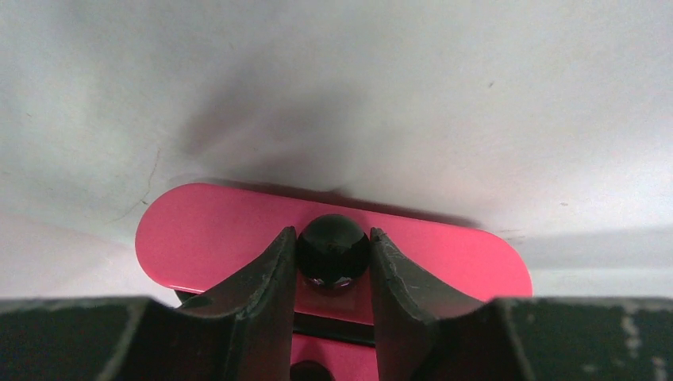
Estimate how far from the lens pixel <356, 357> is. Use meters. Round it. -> Seen from the camera, pixel <356, 357> lies at a depth of 0.18 meters.
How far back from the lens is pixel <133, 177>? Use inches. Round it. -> Looking through the camera, pixel <133, 177> is about 8 inches away.
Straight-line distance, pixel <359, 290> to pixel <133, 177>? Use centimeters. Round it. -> The vector from pixel <359, 290> to pixel <133, 177> has a length of 15 centimeters.
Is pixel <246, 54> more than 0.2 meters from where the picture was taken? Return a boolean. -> false
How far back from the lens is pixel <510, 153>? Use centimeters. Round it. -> Pixel <510, 153> sits 12 centimeters from the camera.
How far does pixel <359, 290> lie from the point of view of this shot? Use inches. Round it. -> Along the camera's viewing axis, pixel <359, 290> is 6 inches out.
